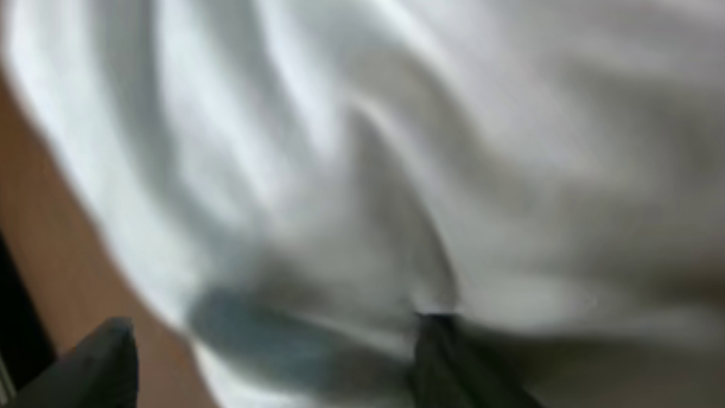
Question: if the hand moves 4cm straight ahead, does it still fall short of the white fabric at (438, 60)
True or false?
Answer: False.

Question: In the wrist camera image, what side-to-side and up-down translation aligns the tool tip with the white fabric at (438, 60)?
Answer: Right by 2.5cm, then up by 4.4cm.

